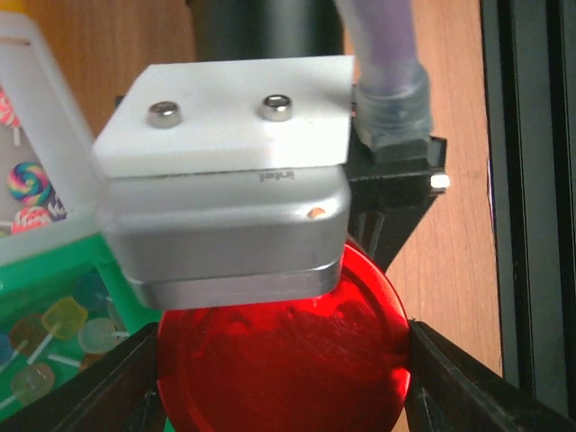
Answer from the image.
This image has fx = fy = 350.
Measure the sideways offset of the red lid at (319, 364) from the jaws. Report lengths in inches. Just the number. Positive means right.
+0.3
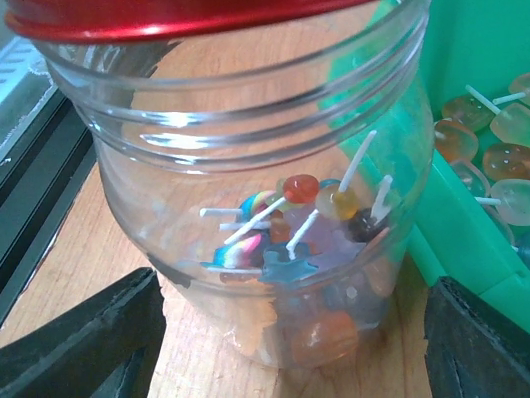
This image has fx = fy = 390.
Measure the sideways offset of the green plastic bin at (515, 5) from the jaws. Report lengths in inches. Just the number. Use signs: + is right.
+3.5
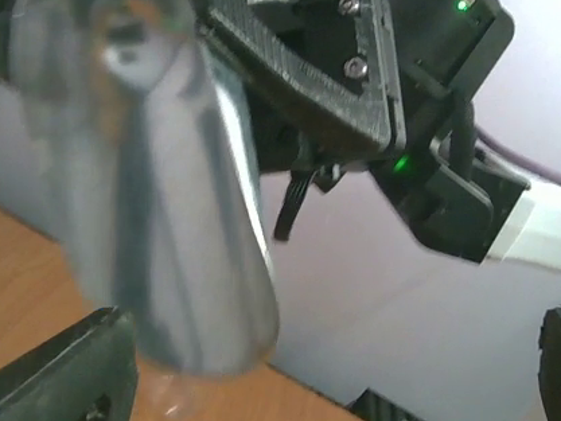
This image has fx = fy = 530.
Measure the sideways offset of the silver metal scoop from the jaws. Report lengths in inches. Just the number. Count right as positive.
-1.9
